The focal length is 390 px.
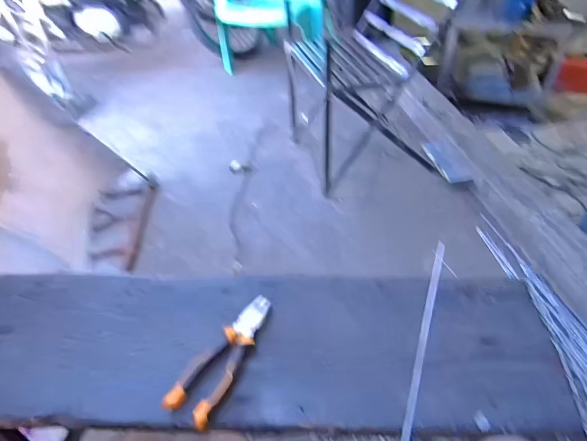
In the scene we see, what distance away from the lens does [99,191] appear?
4.829ft

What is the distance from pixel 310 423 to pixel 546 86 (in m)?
2.346

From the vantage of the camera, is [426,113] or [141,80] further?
[141,80]

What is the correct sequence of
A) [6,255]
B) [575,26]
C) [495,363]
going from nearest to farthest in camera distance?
[495,363] < [6,255] < [575,26]

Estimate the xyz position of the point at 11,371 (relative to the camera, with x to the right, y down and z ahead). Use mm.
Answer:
(-414, 221, 637)

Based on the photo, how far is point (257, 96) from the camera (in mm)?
2113

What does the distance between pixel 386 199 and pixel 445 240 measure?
0.261 metres

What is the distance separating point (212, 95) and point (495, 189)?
61.41 inches

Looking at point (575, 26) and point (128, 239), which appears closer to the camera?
point (128, 239)

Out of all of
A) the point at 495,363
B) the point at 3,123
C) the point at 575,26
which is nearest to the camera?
the point at 495,363

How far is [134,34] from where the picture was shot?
234.3cm

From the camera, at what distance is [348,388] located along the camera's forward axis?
566 mm

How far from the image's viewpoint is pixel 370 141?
55.13 inches

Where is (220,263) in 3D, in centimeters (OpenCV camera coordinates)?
(-22.3, 13.2, 127.8)

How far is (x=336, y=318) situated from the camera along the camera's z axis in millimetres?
637

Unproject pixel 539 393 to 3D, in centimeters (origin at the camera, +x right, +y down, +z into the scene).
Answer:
(34.2, 23.8, 52.1)

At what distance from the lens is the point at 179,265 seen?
4.197ft

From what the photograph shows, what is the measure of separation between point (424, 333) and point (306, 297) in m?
0.219

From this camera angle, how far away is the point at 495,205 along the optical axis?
4.143 feet

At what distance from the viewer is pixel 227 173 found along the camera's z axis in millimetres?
1579

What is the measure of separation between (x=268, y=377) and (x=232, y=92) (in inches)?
73.24

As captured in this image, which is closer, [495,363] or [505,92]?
[495,363]

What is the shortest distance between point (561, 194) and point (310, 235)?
4.259ft
